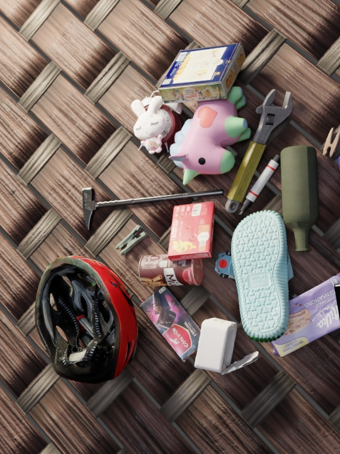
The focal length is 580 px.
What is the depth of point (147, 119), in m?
1.20
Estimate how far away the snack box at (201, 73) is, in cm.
119.4
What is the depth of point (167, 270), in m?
1.18
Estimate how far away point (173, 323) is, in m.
1.22
